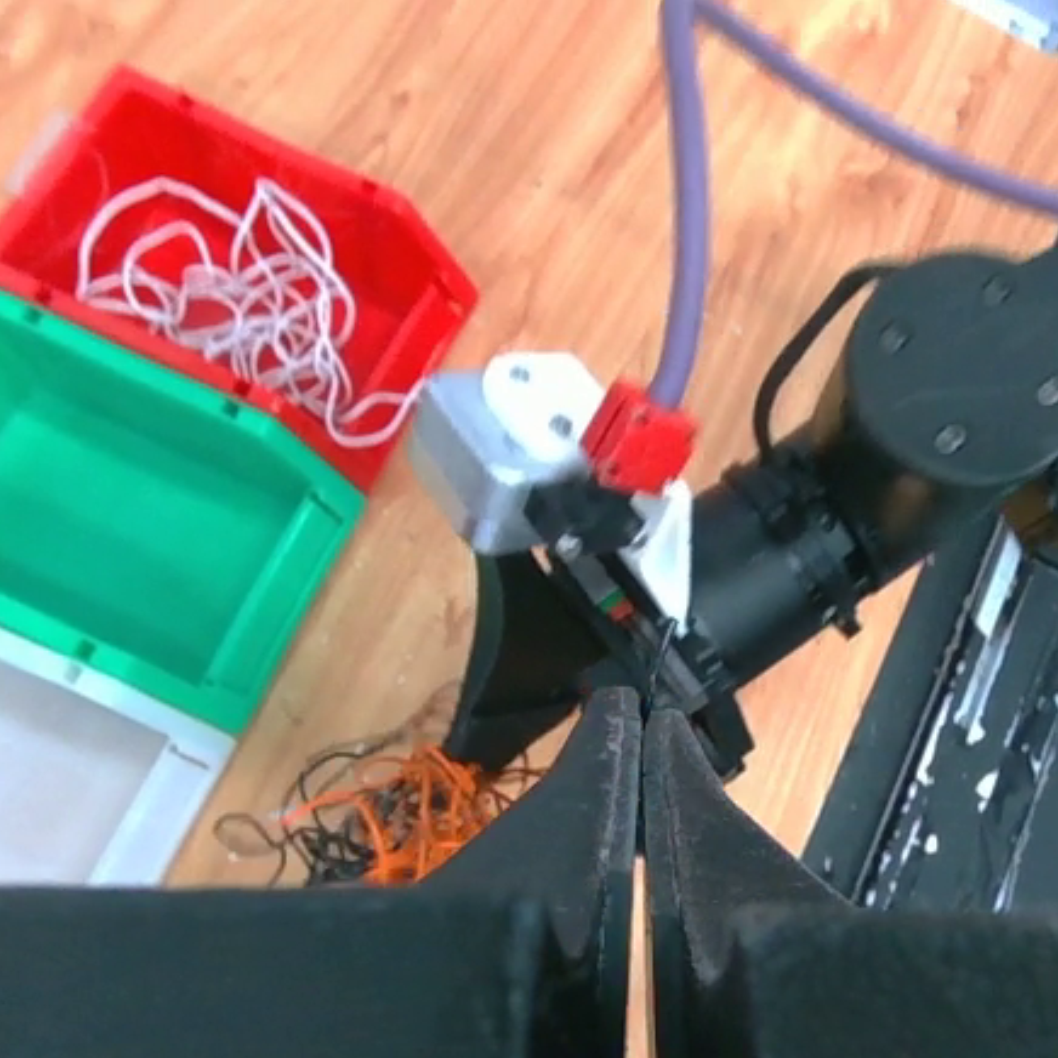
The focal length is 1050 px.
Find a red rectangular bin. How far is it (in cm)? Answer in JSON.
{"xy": [144, 134], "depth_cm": 47.5}
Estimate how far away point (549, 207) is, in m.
0.57
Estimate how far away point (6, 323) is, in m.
0.43
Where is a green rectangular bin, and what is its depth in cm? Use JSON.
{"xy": [44, 479], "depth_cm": 48.5}
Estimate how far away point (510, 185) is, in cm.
57.2
